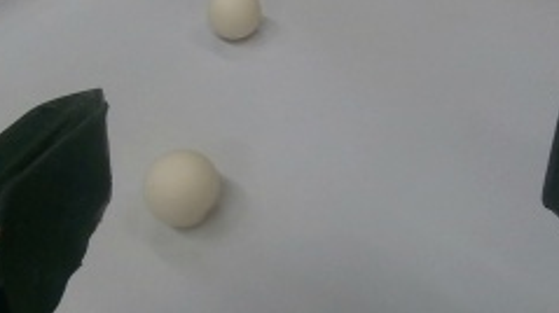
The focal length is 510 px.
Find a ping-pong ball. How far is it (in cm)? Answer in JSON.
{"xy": [181, 178], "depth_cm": 25.1}
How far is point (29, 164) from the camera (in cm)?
6.9
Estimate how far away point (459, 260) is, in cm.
25.1
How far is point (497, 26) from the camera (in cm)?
38.2
